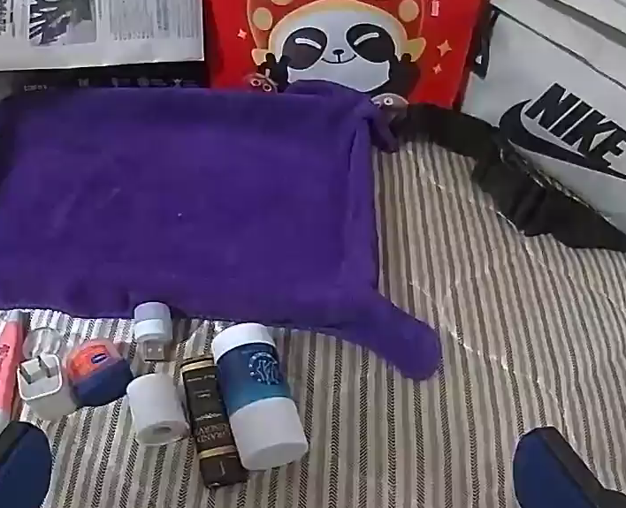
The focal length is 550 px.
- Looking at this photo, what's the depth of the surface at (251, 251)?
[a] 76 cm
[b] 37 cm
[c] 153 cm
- [b]
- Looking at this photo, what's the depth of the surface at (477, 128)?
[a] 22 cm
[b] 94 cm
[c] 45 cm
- [c]
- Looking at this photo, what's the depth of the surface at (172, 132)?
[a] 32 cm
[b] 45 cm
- [b]
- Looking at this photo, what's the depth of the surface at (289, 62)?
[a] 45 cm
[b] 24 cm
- [a]
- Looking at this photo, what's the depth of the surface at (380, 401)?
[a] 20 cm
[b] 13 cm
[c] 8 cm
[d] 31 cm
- [d]
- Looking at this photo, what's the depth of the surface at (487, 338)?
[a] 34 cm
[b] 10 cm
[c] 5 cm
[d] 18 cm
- [a]
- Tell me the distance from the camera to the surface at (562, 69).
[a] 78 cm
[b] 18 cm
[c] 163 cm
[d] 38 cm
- [d]
